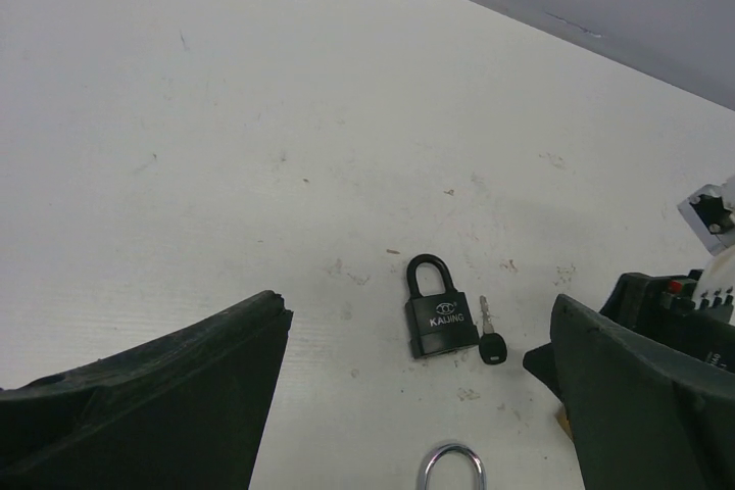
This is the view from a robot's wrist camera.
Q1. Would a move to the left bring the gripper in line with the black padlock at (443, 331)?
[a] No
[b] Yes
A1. [a] No

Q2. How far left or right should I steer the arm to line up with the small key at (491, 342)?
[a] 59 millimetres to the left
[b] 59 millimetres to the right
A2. [b] 59 millimetres to the right

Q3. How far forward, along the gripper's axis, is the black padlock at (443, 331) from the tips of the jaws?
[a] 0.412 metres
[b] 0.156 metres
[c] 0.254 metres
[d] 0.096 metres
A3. [d] 0.096 metres

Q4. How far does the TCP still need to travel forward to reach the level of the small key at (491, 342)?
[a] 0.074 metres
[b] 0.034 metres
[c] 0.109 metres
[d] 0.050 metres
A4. [c] 0.109 metres

